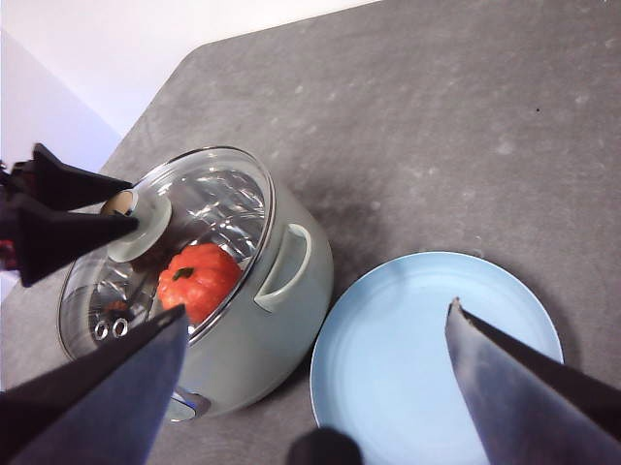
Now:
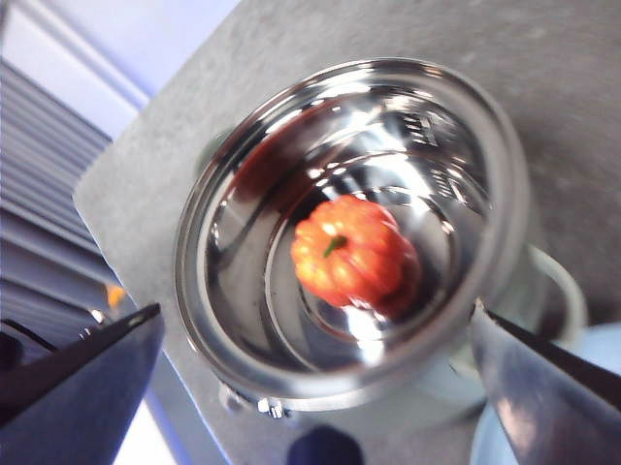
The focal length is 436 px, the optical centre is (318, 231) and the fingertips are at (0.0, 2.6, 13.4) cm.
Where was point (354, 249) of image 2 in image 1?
[198, 273]
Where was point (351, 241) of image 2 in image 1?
[196, 270]
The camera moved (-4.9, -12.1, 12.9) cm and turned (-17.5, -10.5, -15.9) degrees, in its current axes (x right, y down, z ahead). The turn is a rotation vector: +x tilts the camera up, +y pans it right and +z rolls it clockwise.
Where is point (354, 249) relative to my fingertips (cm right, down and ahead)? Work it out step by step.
Match in image 1: (198, 273)
Lens distortion: small
With the camera's turn undone = (198, 273) rotated by (17.5, 10.5, 15.9) degrees = (290, 117)
Disparity in y = 117 − 249 = -132 px
Pixels from centre = 117 − 231 = -114 px
Depth = (focal length × move down − pixels from centre × move ahead) / disparity = (436 × (-12.1) − (-114) × 12.9) / (-132) = (-5275.6 − (-1470.6)) / (-132) = -3805 / (-132) = 28.8 cm
Right of the camera = (x − centre x) × depth / focal length = (354 − 318) × 28.8 / 436 = 2.4 cm
Down from the camera = (y − centre y) × depth / focal length = (249 − 231) × 28.8 / 436 = 1.2 cm
From the fingertips = (right, down, depth) − fingertips = (2.4, 1.2, 28.8) − (0.0, 2.6, 13.4) = (2.4, -1.4, 15.4) cm
Between the fingers? no
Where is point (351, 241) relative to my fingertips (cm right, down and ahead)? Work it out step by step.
Match in image 1: (196, 270)
Lens distortion: small
With the camera's turn undone = (196, 270) rotated by (17.5, 10.5, 15.9) degrees = (289, 113)
Disparity in y = 113 − 241 = -128 px
Pixels from centre = 113 − 231 = -118 px
Depth = (focal length × move down − pixels from centre × move ahead) / disparity = (436 × (-12.1) − (-118) × 12.9) / (-128) = (-5275.6 − (-1522.2)) / (-128) = -3753.4 / (-128) = 29.3 cm
Right of the camera = (x − centre x) × depth / focal length = (351 − 318) × 29.3 / 436 = 2.2 cm
Down from the camera = (y − centre y) × depth / focal length = (241 − 231) × 29.3 / 436 = 0.7 cm
From the fingertips = (right, down, depth) − fingertips = (2.2, 0.7, 29.3) − (0.0, 2.6, 13.4) = (2.2, -1.9, 15.9) cm
Between the fingers? no
